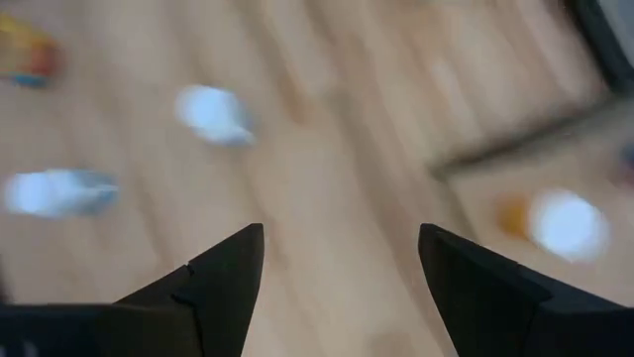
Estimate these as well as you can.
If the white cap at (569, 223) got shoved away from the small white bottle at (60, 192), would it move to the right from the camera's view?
yes
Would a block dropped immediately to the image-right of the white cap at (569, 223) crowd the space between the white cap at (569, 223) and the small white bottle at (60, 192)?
no
